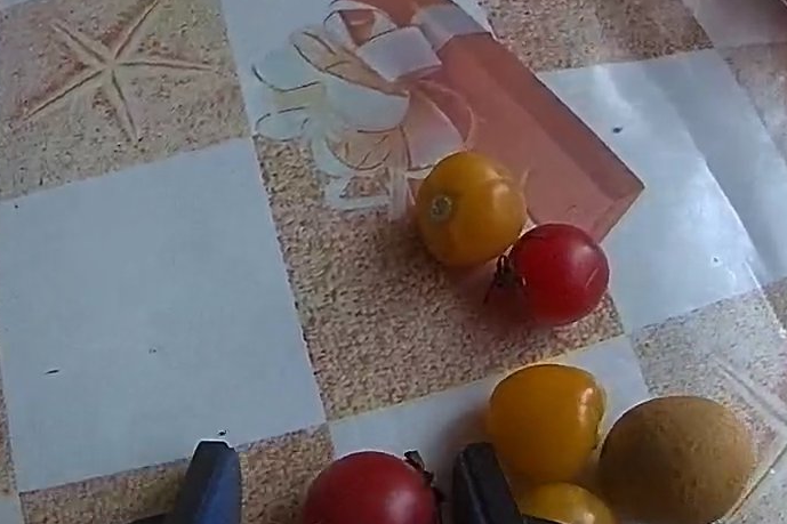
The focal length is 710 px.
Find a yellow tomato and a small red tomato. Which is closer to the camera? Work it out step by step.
Yellow tomato: pixel (468, 206), depth ≈ 12.8 cm
Small red tomato: pixel (368, 514), depth ≈ 10.7 cm
Comparison: 10.7 < 12.8
Closer to the camera: small red tomato
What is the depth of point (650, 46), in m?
0.17
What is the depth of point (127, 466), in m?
0.13
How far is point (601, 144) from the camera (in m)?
0.15
